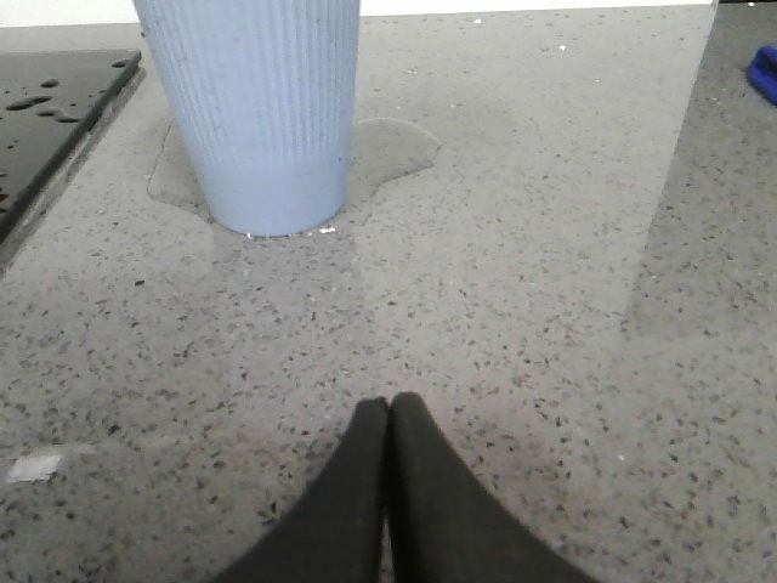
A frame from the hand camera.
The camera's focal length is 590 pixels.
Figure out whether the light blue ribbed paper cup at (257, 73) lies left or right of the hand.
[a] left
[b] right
a
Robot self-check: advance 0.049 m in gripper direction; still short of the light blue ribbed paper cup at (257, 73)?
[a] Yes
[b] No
a
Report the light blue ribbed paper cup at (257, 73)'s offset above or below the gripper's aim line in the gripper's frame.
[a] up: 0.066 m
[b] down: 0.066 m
a
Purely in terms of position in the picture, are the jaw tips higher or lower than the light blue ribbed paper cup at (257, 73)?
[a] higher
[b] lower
b
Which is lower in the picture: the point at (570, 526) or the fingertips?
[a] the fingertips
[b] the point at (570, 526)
b
